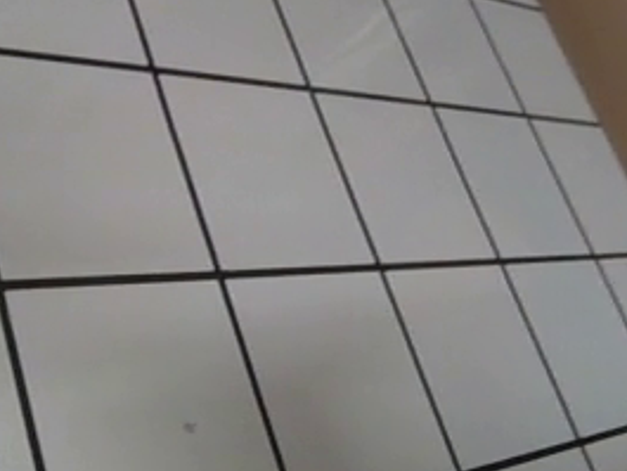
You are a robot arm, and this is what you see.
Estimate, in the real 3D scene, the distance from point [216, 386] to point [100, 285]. approx 0.059 m
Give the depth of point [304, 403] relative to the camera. Maybe 0.380 m.
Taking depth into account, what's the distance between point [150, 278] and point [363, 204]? My estimate is 0.145 m.
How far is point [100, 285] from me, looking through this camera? Point [100, 285] sits about 0.338 m away.
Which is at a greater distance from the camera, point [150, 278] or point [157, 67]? Point [157, 67] is deeper.
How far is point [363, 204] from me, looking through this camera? The camera is 0.468 m from point [363, 204].
